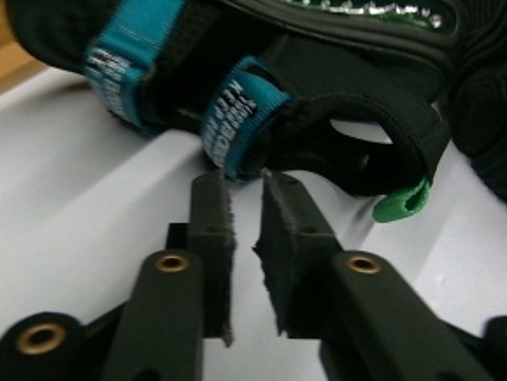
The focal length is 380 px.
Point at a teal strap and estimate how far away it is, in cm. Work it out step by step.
Position in the image: (121, 55)
Edges: (94, 41), (153, 60)
Size in pixels = √((153 − 94)² + (60 − 41)²) = 62 px
True size ≈ 2.1 cm
Distance from the camera = focal length × true size ÷ size in pixels = 380 × 2.1 ÷ 62 = 12.9 cm
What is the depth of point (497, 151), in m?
0.175
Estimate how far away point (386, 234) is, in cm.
16.3
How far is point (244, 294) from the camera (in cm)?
14.7
